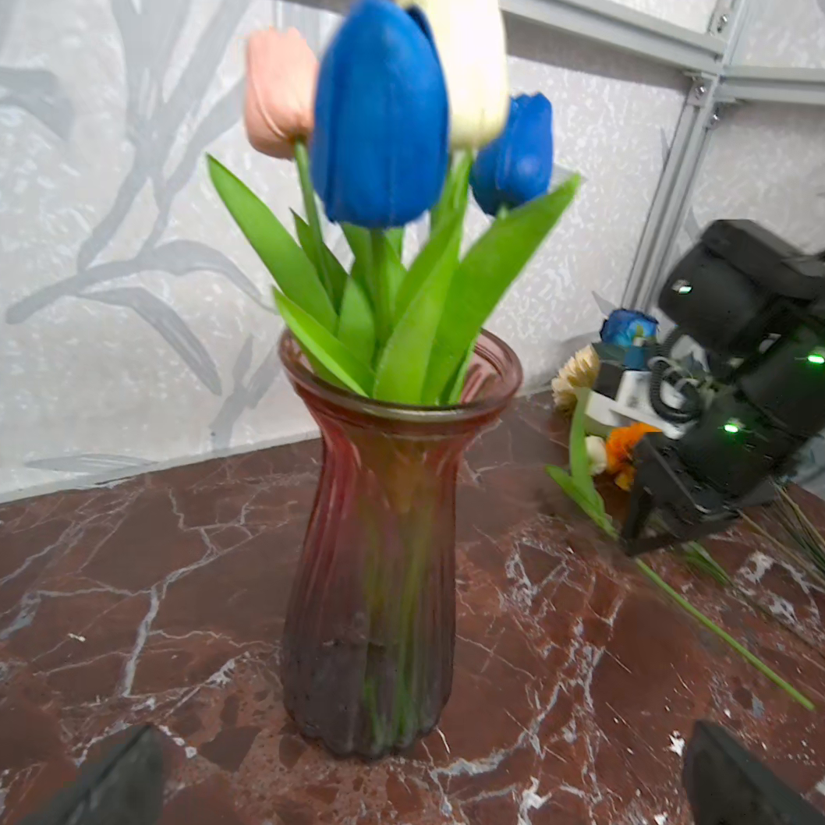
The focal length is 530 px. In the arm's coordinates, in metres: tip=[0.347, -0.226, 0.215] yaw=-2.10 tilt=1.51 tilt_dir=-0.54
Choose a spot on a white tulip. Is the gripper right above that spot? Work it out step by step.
White tulip: at (484, 100)
Spot straight below the gripper: below the picture
Gap right in the picture ≈ 0.004 m
Gap up in the picture ≈ 0.106 m
Picture right, in the arm's axes = (cos(yaw), sin(yaw)) = (cos(-2.10), sin(-2.10)) = (-0.505, -0.863)
Picture up, in the arm's axes = (-sin(yaw), cos(yaw)) = (0.863, -0.505)
Move = gap right · picture right + gap up · picture up = 0.004 · (-0.505, -0.863) + 0.106 · (0.863, -0.505) = (0.089, -0.057) m
Goal = tip + move = (0.347, -0.226) + (0.089, -0.057) = (0.436, -0.283) m
Distance to move = √(0.089² + (-0.057)²) = 0.106 m
Lined up (within 0.02 m)? 0.106 ≥ 0.02, so no
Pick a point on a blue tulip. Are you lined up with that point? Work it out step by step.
Blue tulip: at (380, 156)
Spot straight below the gripper: below the picture
Gap right in the picture ≈ -0.020 m
Gap up in the picture ≈ 0.078 m
Picture right, in the arm's axes = (cos(yaw), sin(yaw)) = (cos(-2.10), sin(-2.10)) = (-0.505, -0.863)
Picture up, in the arm's axes = (-sin(yaw), cos(yaw)) = (0.863, -0.505)
Move = gap right · picture right + gap up · picture up = -0.020 · (-0.505, -0.863) + 0.078 · (0.863, -0.505) = (0.077, -0.022) m
Goal = tip + move = (0.347, -0.226) + (0.077, -0.022) = (0.424, -0.248) m
Distance to move = √(0.077² + (-0.022)²) = 0.080 m
Lined up (within 0.02 m)? 0.080 ≥ 0.02, so no
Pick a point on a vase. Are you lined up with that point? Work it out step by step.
Vase: at (370, 617)
Spot straight below the gripper: below the picture
Gap right in the picture ≈ -0.008 m
Gap up in the picture ≈ 0.125 m
Picture right, in the arm's axes = (cos(yaw), sin(yaw)) = (cos(-2.10), sin(-2.10)) = (-0.505, -0.863)
Picture up, in the arm's axes = (-sin(yaw), cos(yaw)) = (0.863, -0.505)
Move = gap right · picture right + gap up · picture up = -0.008 · (-0.505, -0.863) + 0.125 · (0.863, -0.505) = (0.112, -0.056) m
Goal = tip + move = (0.347, -0.226) + (0.112, -0.056) = (0.459, -0.282) m
Distance to move = √(0.112² + (-0.056)²) = 0.125 m
Lined up (within 0.02 m)? 0.125 ≥ 0.02, so no
